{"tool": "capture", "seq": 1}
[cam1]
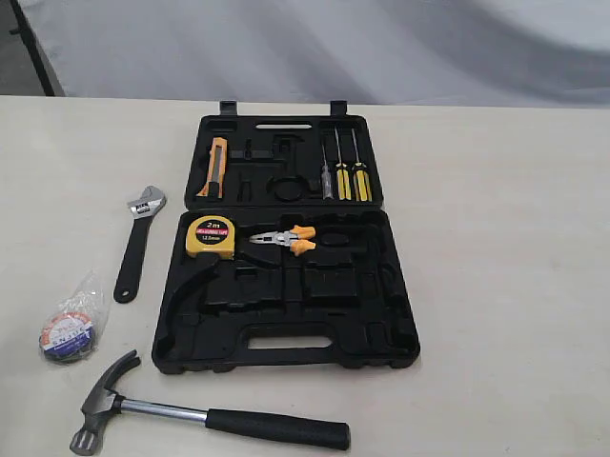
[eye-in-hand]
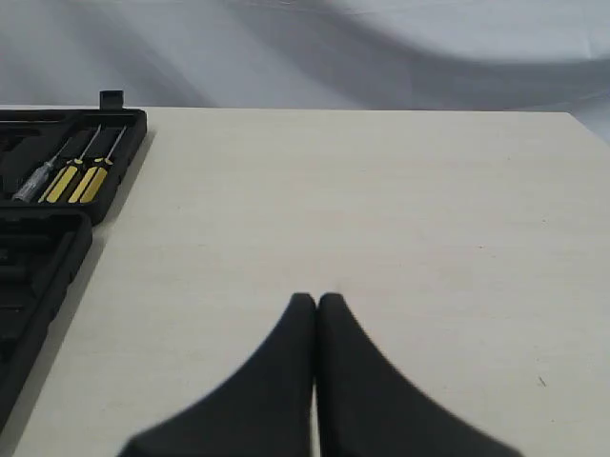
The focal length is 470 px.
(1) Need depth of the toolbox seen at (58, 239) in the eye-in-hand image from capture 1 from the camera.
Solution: 37.4 cm
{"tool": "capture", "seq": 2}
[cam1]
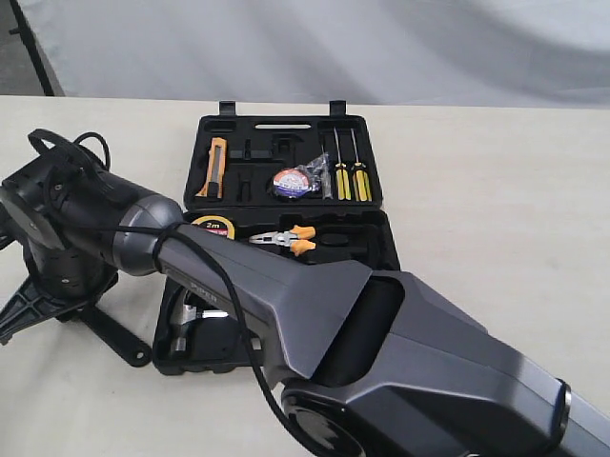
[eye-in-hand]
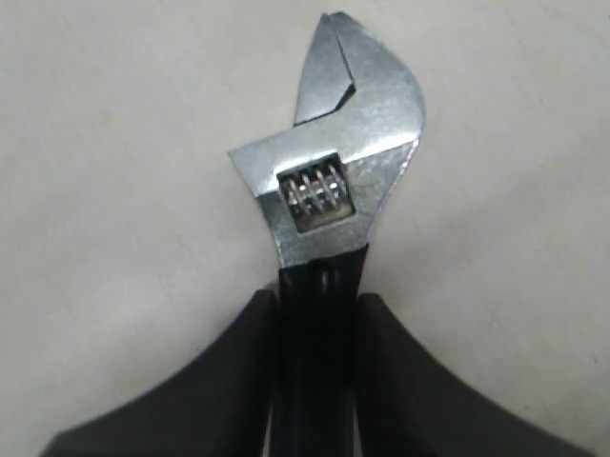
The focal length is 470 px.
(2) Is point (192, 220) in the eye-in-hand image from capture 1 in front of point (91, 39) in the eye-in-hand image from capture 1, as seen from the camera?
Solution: yes
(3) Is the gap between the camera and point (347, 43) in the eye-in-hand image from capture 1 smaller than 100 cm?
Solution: yes
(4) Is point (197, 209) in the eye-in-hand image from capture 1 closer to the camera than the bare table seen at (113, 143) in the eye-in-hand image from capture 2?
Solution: no
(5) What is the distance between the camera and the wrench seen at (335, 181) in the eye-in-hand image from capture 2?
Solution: 12.1 cm
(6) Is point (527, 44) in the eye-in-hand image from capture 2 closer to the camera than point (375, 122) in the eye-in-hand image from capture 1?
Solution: yes
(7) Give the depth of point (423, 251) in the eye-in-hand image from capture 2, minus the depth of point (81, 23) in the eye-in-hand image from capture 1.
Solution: -67.1 cm
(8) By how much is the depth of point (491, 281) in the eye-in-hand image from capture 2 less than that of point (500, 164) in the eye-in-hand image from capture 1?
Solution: 40.6 cm
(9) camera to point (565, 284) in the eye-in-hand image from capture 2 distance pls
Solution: 12.2 cm
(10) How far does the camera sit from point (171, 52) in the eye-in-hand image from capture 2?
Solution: 12.4 cm
